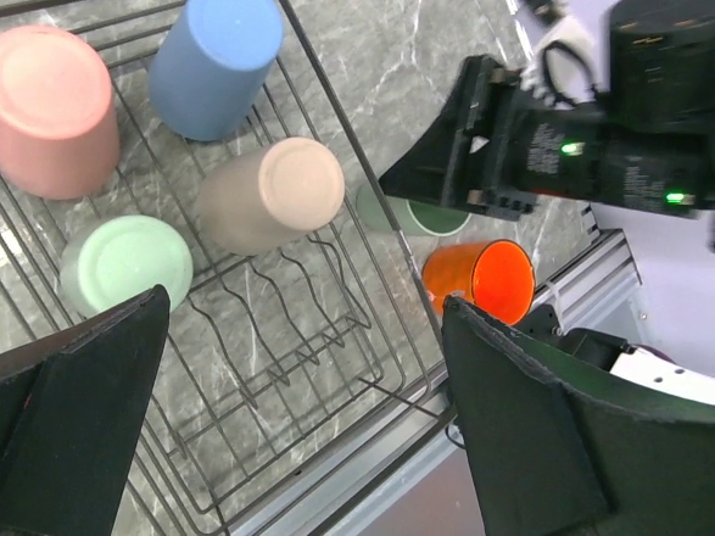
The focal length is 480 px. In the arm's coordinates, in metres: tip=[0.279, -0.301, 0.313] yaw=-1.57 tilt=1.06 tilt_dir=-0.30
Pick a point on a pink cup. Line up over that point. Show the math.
Pink cup: pixel (50, 118)
Spot straight below the gripper: (159, 296)
Gap right in the picture ≈ -0.081 m
Gap up in the picture ≈ 0.092 m
Picture right, in the arm's axes = (cos(yaw), sin(yaw)) = (cos(-1.57), sin(-1.57)) = (0.001, -1.000)
Picture up, in the arm's axes = (-sin(yaw), cos(yaw)) = (1.000, 0.001)
Move = gap right · picture right + gap up · picture up = -0.081 · (0.001, -1.000) + 0.092 · (1.000, 0.001) = (0.092, 0.081) m
Target = tip + move = (0.279, -0.301) + (0.092, 0.081) = (0.371, -0.220) m
Length of the move = √(0.092² + 0.081²) = 0.123 m
Already lined up (within 0.02 m)? 0.123 ≥ 0.02, so no
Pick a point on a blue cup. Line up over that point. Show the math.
Blue cup: pixel (221, 48)
Spot straight below the gripper: (159, 296)
Gap right in the picture ≈ 0.006 m
Gap up in the picture ≈ 0.150 m
Picture right, in the arm's axes = (cos(yaw), sin(yaw)) = (cos(-1.57), sin(-1.57)) = (0.001, -1.000)
Picture up, in the arm's axes = (-sin(yaw), cos(yaw)) = (1.000, 0.001)
Move = gap right · picture right + gap up · picture up = 0.006 · (0.001, -1.000) + 0.150 · (1.000, 0.001) = (0.150, -0.006) m
Target = tip + move = (0.279, -0.301) + (0.150, -0.006) = (0.429, -0.307) m
Length of the move = √(0.150² + (-0.006)²) = 0.150 m
Already lined up (within 0.02 m)? 0.150 ≥ 0.02, so no
